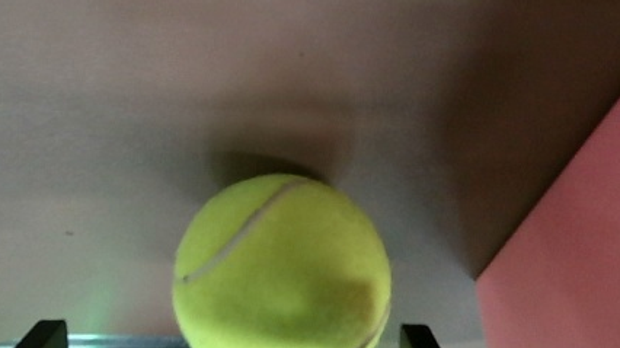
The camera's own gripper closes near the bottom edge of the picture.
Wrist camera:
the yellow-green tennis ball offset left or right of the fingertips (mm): 13 to the right
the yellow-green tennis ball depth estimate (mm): 149
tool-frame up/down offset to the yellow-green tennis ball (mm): 23 up
